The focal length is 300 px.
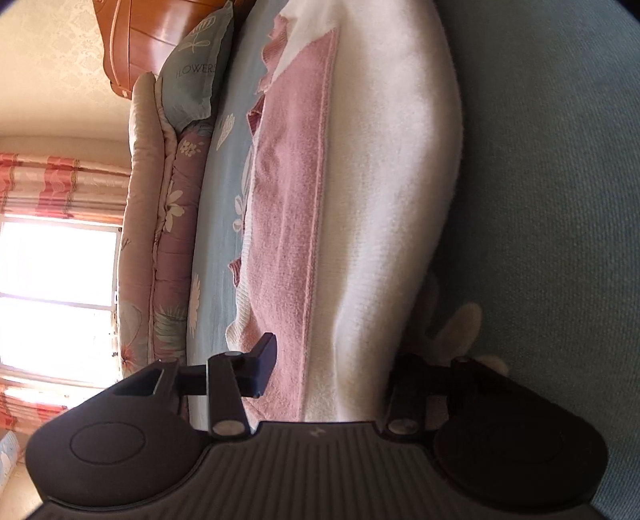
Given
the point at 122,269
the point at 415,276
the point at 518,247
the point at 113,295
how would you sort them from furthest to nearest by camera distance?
the point at 113,295 → the point at 122,269 → the point at 415,276 → the point at 518,247

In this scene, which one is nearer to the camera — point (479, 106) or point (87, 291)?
point (479, 106)

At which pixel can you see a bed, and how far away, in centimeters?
(560, 168), 5.9 centimeters

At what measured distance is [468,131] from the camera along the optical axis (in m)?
0.09

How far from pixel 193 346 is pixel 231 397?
630 mm

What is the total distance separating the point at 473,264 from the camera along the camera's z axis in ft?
0.29

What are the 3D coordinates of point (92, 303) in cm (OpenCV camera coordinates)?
(-181.9, 27.4, 191.4)

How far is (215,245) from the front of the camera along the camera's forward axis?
47.0 cm

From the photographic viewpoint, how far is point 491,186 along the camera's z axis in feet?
0.27

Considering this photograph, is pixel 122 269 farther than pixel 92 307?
No

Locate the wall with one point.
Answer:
[52, 60]

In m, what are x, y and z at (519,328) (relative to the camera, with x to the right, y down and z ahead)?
(0.059, 0.017, 0.071)

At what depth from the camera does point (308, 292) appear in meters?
0.16

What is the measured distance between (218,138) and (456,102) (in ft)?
2.12

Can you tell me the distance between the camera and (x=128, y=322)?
706 mm

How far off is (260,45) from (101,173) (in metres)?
2.08

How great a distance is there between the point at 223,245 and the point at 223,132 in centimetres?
29.3

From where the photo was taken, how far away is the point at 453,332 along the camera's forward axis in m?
0.09

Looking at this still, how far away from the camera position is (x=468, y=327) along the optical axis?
87mm
